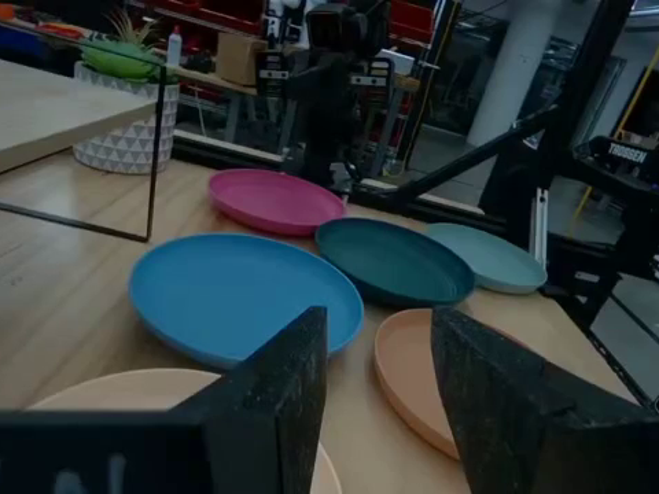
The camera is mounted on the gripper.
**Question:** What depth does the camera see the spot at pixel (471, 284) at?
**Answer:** About 20.1 in

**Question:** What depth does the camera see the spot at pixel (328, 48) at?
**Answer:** About 22.1 in

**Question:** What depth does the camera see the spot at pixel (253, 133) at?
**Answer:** About 135.1 in

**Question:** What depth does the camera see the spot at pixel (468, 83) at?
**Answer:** About 178.3 in

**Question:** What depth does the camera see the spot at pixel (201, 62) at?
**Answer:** About 114.4 in

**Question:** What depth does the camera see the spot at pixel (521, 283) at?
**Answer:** About 22.5 in

